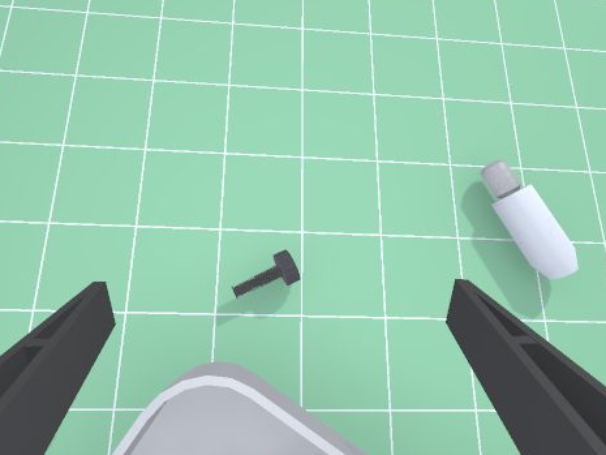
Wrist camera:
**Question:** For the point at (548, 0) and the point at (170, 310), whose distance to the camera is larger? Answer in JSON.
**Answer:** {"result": "point at (548, 0)"}

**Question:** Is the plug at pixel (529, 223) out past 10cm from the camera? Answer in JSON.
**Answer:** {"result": true}

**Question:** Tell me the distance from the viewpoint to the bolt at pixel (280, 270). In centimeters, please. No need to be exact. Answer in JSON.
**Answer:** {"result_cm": 13}

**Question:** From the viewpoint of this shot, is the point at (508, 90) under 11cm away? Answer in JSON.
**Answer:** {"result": false}

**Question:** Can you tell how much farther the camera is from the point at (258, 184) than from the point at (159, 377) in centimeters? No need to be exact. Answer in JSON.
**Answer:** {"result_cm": 2}

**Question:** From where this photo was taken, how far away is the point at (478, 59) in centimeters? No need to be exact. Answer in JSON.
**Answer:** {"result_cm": 18}

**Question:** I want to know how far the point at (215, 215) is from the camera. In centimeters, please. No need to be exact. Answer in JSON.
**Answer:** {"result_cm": 14}

